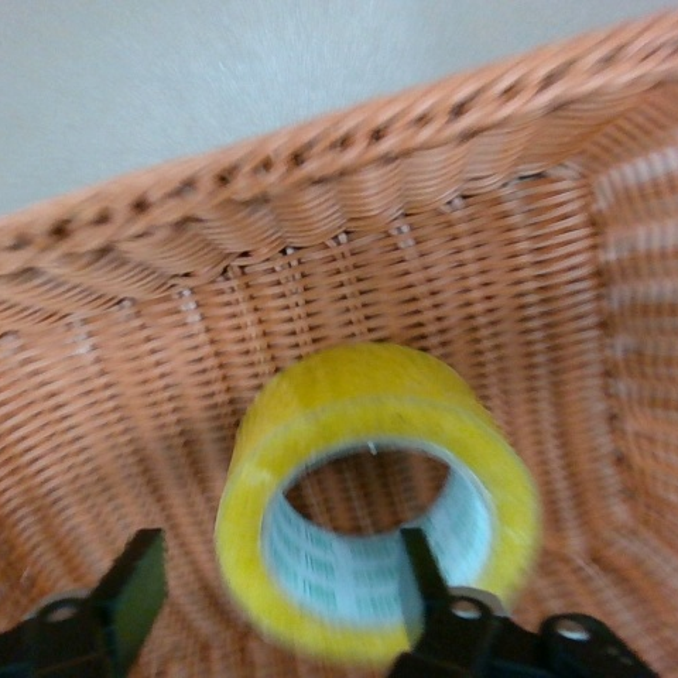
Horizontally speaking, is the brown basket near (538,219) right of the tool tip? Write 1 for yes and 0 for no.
1
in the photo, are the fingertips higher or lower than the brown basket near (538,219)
lower
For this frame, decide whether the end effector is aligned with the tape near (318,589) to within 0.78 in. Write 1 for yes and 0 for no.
0
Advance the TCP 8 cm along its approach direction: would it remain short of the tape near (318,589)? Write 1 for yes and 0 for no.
0
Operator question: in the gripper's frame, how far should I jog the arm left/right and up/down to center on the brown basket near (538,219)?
0.094 m to the right, 0.105 m up
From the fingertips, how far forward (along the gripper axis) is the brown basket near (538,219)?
0.049 m
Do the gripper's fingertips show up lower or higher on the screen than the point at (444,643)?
higher
